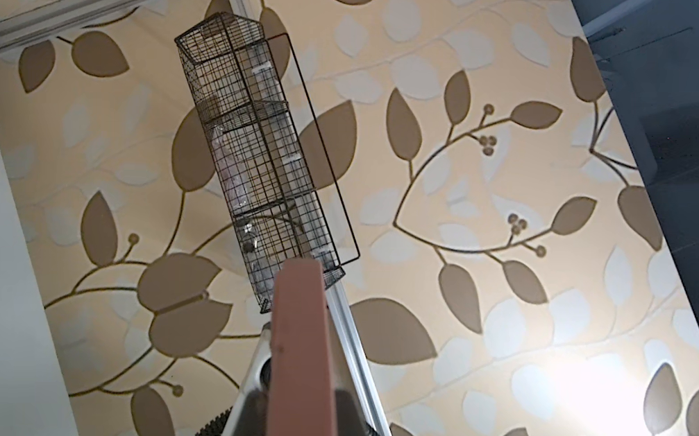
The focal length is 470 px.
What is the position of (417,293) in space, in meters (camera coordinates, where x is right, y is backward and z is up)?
(0.101, -0.771, -0.107)

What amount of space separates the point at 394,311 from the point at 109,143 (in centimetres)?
52.7

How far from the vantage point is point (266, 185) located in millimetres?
687

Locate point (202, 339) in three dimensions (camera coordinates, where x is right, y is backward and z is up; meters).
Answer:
(-0.238, -0.747, -0.177)

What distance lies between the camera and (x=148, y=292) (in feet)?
2.409

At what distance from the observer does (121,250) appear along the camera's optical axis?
72.6 centimetres

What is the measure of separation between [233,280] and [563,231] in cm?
53.3

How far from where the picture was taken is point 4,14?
640mm

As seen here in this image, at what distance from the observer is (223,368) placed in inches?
29.60

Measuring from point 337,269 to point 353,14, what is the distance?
38.9cm

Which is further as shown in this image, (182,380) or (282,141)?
(182,380)

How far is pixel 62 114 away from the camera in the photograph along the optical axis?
70.5cm

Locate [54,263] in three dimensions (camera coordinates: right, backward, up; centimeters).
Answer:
(-47.6, -71.2, -6.8)

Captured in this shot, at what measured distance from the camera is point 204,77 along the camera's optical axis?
676 mm

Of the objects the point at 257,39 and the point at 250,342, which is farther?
the point at 250,342

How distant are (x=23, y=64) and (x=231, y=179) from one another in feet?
1.462

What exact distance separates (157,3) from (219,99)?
0.210m

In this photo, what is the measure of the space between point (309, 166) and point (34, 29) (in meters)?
0.492

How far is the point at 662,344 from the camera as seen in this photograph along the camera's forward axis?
0.811 metres

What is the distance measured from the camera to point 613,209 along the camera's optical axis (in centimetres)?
79.7
